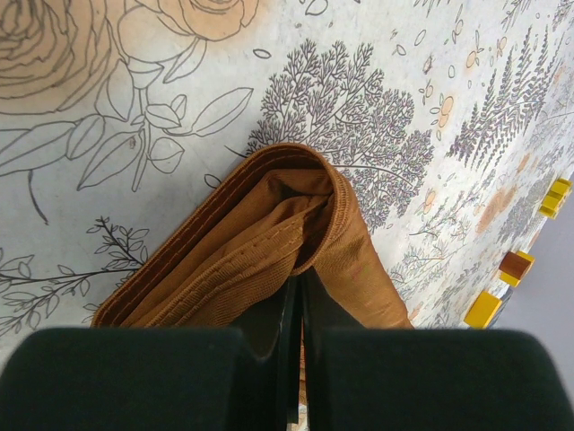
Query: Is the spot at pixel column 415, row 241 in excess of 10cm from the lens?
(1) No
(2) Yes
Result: 2
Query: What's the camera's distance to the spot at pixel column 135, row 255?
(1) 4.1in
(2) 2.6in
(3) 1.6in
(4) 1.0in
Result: 1
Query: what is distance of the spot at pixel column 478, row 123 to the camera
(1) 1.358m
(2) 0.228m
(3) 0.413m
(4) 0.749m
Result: 2
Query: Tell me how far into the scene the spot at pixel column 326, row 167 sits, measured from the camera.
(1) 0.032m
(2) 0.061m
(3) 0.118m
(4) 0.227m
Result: 3
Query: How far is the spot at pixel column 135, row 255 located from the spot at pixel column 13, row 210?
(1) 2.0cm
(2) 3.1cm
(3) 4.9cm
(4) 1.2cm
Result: 2
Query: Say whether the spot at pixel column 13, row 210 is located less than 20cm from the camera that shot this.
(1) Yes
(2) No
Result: 1
